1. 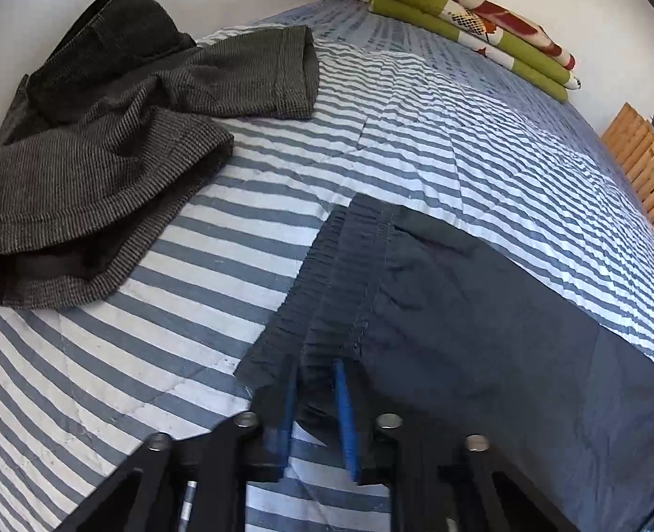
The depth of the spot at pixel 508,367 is 14.7 cm.
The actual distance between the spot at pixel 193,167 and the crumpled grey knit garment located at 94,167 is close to 7.6 cm.
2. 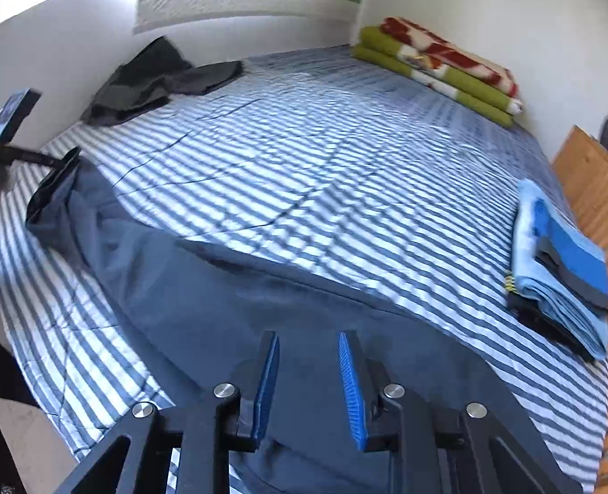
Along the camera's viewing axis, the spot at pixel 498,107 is 90.6 cm out.
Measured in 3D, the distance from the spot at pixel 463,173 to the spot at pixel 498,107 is 84.7 cm.
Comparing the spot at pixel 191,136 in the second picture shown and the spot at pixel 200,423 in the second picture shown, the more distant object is the spot at pixel 191,136 in the second picture shown.
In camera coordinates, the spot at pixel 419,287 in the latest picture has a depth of 29.2 cm.
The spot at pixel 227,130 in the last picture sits 45.8 cm from the camera.
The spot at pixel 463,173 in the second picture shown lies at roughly 49.2 cm from the camera.
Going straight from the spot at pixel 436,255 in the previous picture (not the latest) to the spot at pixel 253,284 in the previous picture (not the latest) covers 11.5 cm.
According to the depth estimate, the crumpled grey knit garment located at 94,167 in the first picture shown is 14.3 cm from the camera.
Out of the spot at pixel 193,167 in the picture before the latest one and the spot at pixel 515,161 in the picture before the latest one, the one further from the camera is the spot at pixel 515,161 in the picture before the latest one.
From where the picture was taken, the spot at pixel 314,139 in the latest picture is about 46.9 cm away.
